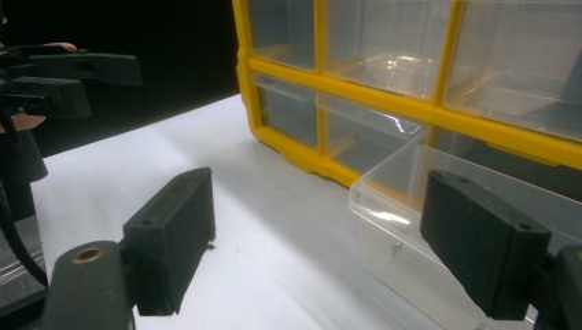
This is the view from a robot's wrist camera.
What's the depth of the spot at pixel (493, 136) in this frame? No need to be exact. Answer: 19 centimetres or so.
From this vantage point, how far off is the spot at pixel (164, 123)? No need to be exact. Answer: 51 centimetres from the camera.
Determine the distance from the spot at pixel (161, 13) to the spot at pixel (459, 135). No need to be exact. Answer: ~47 centimetres
